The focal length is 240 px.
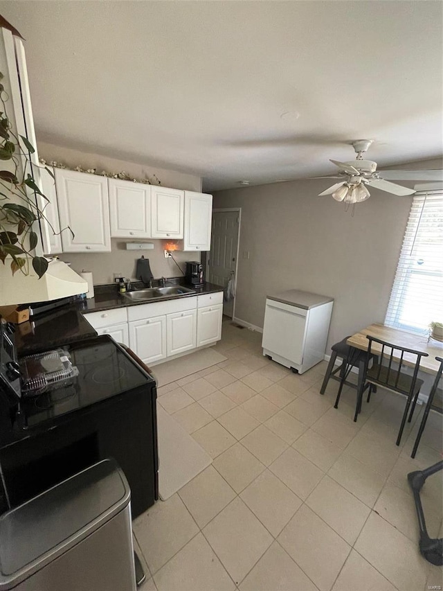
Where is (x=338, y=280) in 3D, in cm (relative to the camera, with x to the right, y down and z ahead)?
(153, -20, 309)

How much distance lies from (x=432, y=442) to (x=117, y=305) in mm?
3189

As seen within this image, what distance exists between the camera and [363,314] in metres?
2.91

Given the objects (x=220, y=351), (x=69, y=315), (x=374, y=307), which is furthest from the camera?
(x=220, y=351)

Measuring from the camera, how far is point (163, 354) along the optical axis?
294 cm

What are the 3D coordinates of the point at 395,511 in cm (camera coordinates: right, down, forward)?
(113, 141, 154)

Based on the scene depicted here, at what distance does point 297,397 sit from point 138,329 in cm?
192

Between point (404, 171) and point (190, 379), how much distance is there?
271 centimetres

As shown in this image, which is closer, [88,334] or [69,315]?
[88,334]

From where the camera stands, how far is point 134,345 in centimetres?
267

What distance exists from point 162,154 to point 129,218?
76 centimetres

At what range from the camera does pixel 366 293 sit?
286cm

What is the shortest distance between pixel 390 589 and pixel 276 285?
10.3ft

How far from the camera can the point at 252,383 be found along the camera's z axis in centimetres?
278

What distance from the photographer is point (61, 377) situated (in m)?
1.25

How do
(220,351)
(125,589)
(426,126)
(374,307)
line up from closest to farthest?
(125,589), (426,126), (374,307), (220,351)

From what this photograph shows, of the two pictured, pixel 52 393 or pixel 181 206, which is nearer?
pixel 52 393

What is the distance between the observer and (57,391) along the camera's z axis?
1167 millimetres

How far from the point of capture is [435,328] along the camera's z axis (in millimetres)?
2232

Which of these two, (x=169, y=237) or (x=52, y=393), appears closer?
(x=52, y=393)

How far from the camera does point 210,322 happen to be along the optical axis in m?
3.36

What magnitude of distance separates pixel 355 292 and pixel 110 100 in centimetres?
302

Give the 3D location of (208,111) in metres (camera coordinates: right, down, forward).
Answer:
(-0.08, -1.16, 1.48)
